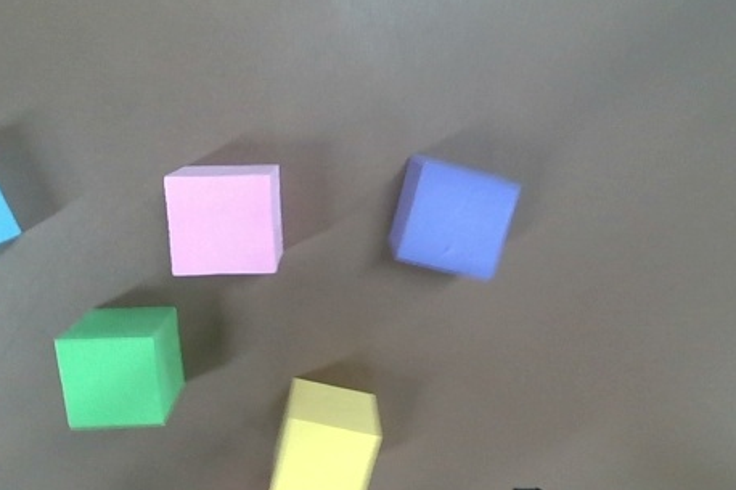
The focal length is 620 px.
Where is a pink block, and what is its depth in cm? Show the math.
Pixel: (222, 208)
Edges: (167, 221), (279, 218)
Span in the image = sqrt((279 - 167)^2 + (221 - 218)^2) = 112 px
Physical span: about 6.5 cm
Distance = focal length * physical span / span in the image = 620 * 6.5 / 112 = 36.0 cm
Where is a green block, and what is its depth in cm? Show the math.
Pixel: (121, 370)
Edges: (116, 309), (122, 427)
Span in the image = sqrt((122 - 116)^2 + (427 - 309)^2) = 118 px
Physical span: about 7.9 cm
Distance = focal length * physical span / span in the image = 620 * 7.9 / 118 = 41.5 cm
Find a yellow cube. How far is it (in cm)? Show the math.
Pixel: (328, 442)
Edges: (279, 436), (375, 456)
Span in the image = sqrt((375 - 279)^2 + (456 - 436)^2) = 98 px
Physical span: about 6.4 cm
Distance = focal length * physical span / span in the image = 620 * 6.4 / 98 = 40.5 cm
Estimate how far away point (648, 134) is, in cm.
42.4
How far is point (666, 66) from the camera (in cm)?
41.3
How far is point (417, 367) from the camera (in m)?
0.46
